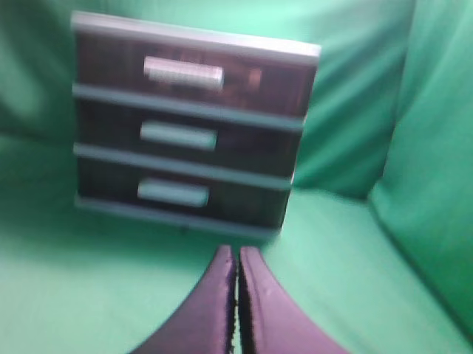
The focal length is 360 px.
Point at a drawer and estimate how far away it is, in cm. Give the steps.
Pixel: (225, 144)
Endpoints: (78, 122), (296, 155)
Apparent span = sqrt((296 - 78)**2 + (155 - 122)**2) = 220 px
Actual span ~ 31.1 cm
Depth = focal length * actual span / apparent span = 360 * 31.1 / 220 = 50.9 cm
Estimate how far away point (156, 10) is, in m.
0.674
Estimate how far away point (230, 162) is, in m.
0.515
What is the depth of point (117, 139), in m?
0.518
